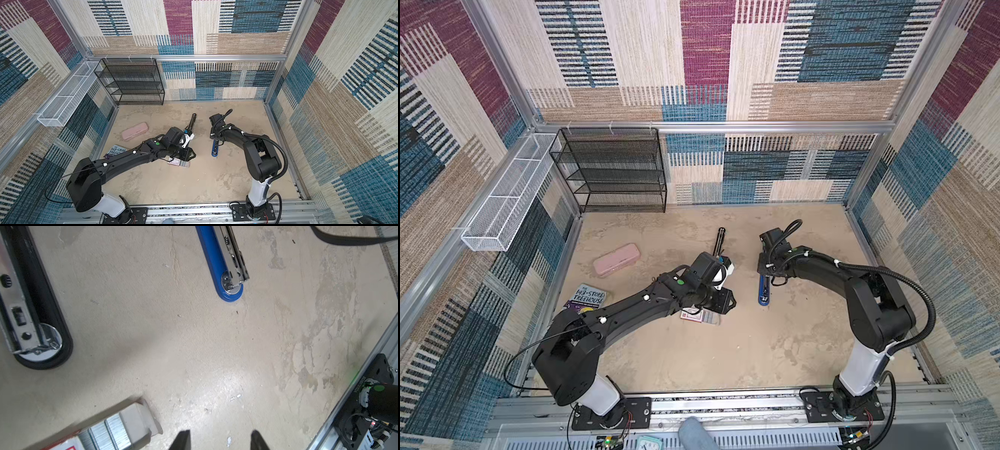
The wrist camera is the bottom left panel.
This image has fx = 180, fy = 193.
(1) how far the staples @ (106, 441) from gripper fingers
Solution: 131 millimetres.
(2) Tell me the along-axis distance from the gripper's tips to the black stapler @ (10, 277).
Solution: 71 millimetres.
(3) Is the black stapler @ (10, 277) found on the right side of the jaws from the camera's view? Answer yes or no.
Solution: No.
